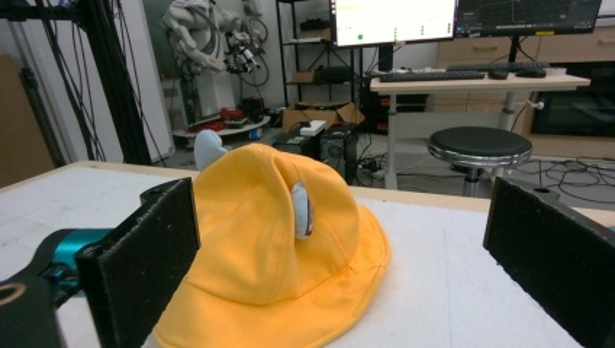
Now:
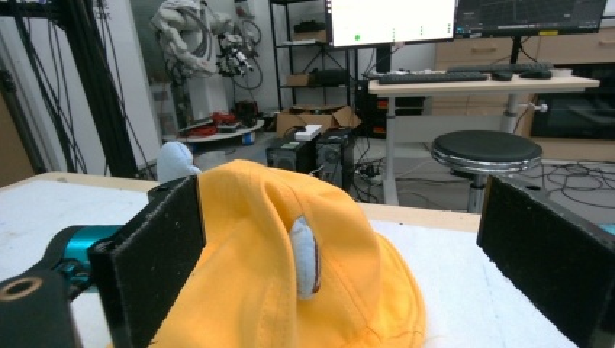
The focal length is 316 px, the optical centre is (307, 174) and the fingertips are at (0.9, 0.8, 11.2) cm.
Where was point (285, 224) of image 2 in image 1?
[288, 185]
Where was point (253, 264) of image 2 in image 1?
[264, 214]
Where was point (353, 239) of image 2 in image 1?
[338, 202]
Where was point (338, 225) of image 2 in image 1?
[327, 190]
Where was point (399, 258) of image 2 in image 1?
[377, 223]
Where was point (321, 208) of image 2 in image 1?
[314, 177]
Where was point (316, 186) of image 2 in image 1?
[312, 164]
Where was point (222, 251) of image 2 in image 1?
[243, 206]
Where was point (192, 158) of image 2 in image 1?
[221, 141]
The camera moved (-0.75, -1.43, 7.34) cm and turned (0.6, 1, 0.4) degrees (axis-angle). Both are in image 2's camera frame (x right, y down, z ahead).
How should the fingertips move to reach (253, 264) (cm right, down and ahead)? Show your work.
Same point in image 1: (264, 214)
Lens distortion: small
Without the rotation = (264, 214) rotated by (-0.6, -1, -0.4) degrees = (259, 218)
Parallax in y = 218 - 264 = -46 px
Pixels from centre = 218 - 174 = 44 px
Depth = (focal length × move down - pixels from centre × move ahead) / parallax = (316 × (-1.43) - 44 × 7.34) / (-46) = (-451.88 - 322.96) / (-46) = -774.84 / (-46) = 16.8 cm
Right of the camera = (x - centre x) × depth / focal length = (253 - 307) × 16.8 / 316 = -2.9 cm
Down from the camera = (y - centre y) × depth / focal length = (264 - 174) × 16.8 / 316 = 4.8 cm
Offset = (right, down, depth) - fingertips = (-2.9, 4.8, 16.8) - (0.9, 0.8, 11.2) = (-3.8, 4.0, 5.6) cm
Is that point where the fingertips would close? no
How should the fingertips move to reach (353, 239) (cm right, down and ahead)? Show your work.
Same point in image 1: (338, 202)
Lens distortion: small
Without the rotation = (338, 202) rotated by (-0.6, -1, -0.4) degrees = (333, 205)
Parallax in y = 205 - 239 = -34 px
Pixels from centre = 205 - 174 = 31 px
Depth = (focal length × move down - pixels from centre × move ahead) / parallax = (316 × (-1.43) - 31 × 7.34) / (-34) = (-451.88 - 227.54) / (-34) = -679.42 / (-34) = 20.0 cm
Right of the camera = (x - centre x) × depth / focal length = (353 - 307) × 20.0 / 316 = 2.9 cm
Down from the camera = (y - centre y) × depth / focal length = (239 - 174) × 20.0 / 316 = 4.1 cm
Offset = (right, down, depth) - fingertips = (2.9, 4.1, 20.0) - (0.9, 0.8, 11.2) = (2.0, 3.3, 8.8) cm
Is that point where the fingertips would close? no
